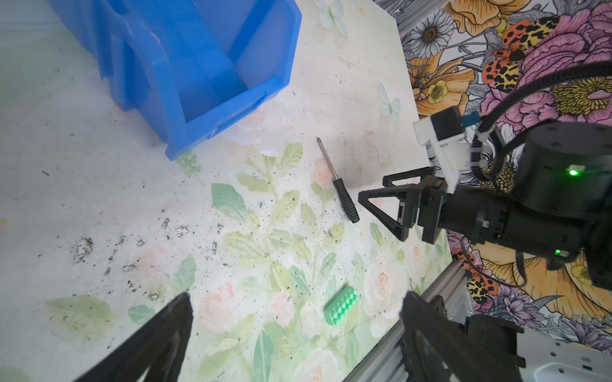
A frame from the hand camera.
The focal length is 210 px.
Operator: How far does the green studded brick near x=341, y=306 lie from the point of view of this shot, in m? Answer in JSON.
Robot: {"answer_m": 0.304}
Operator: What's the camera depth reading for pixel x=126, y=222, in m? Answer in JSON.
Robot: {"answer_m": 0.188}
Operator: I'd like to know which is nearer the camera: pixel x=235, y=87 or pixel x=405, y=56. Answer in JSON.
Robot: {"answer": "pixel x=235, y=87"}
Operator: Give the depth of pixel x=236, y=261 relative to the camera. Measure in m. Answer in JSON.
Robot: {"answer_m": 0.240}
